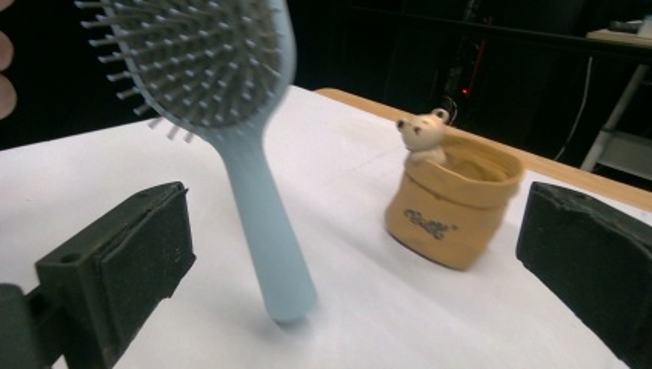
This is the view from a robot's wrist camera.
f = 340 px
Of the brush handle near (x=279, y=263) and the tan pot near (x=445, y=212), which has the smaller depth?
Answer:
brush handle
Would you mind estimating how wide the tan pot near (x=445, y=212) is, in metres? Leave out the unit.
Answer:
0.072
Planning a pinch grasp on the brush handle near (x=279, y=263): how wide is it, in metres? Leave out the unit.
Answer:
0.024
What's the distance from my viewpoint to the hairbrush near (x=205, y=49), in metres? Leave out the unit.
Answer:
0.134
